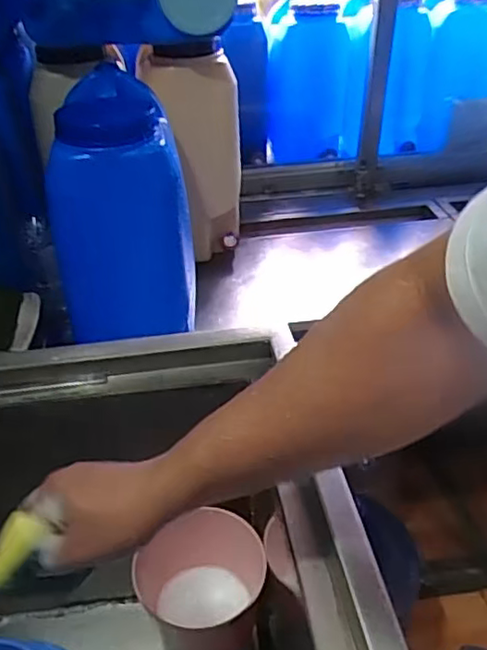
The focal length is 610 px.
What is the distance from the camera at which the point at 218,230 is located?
1284mm

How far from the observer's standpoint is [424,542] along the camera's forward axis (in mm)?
1516

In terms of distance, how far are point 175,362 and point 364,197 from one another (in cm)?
106.9

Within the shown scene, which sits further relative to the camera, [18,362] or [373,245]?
[373,245]

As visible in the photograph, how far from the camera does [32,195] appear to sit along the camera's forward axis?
100.8 centimetres

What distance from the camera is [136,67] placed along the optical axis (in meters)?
1.291

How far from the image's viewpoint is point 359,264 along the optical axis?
1.334 meters

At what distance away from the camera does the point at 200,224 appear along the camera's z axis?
1241 millimetres

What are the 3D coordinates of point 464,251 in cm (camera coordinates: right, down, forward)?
(11.0, -3.7, 30.5)

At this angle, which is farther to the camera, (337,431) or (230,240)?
(230,240)

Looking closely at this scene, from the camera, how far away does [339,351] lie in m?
0.362

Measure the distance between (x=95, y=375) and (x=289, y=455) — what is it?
1.067 feet

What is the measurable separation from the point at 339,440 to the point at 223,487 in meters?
0.081

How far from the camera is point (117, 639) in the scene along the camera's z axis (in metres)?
0.816

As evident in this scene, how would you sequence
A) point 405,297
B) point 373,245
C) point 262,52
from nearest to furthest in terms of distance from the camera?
point 405,297 → point 373,245 → point 262,52

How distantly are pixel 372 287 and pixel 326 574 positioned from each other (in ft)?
0.772

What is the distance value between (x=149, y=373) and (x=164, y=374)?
1.6 cm

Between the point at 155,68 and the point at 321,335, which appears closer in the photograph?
the point at 321,335

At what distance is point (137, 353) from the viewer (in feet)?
2.138

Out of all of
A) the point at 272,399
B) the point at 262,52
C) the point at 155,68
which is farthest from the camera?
the point at 262,52

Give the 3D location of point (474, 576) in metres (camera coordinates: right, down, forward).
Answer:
(0.560, 0.611, 1.503)

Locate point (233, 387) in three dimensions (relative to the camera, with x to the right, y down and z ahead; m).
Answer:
(-0.011, 0.068, 0.663)

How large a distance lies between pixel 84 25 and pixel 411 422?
2.786 feet
